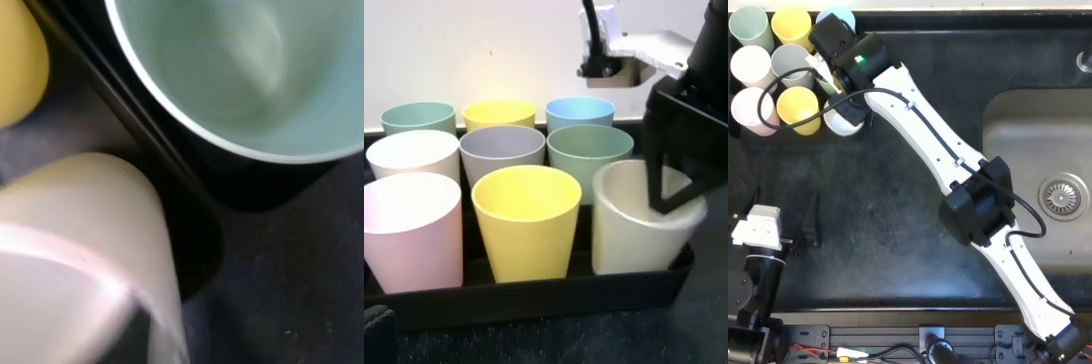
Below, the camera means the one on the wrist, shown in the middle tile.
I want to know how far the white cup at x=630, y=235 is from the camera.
261 mm
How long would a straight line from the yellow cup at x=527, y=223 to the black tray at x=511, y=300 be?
62 mm
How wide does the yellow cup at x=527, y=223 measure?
64 mm
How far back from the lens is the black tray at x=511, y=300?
270 mm
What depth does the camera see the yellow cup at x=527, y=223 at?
242 mm
